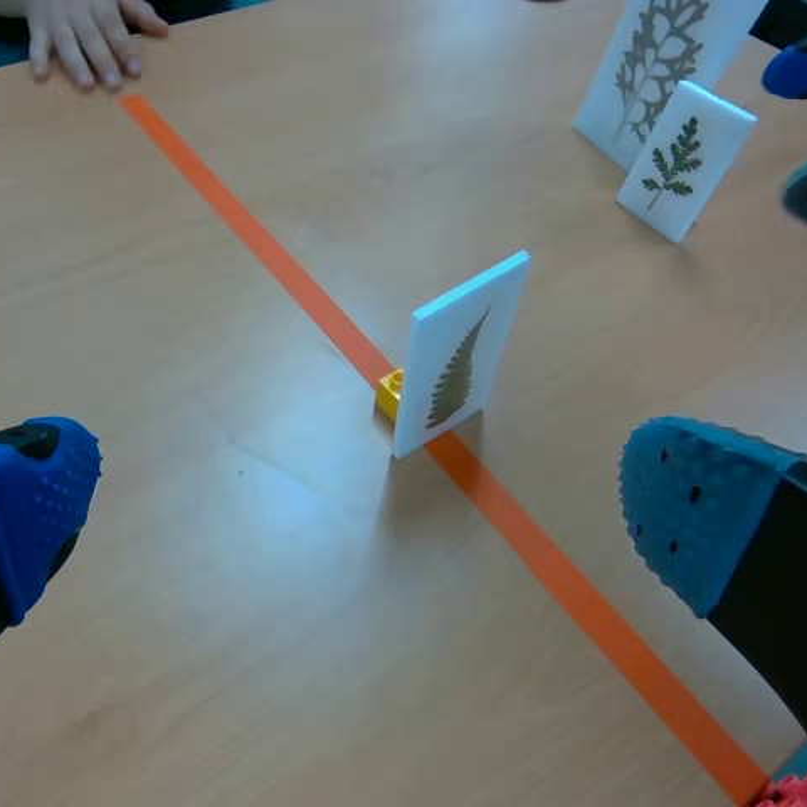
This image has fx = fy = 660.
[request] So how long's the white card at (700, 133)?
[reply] approximately 9.0cm
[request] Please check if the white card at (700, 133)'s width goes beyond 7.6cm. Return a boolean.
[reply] false
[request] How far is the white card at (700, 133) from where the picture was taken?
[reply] approximately 41.8cm
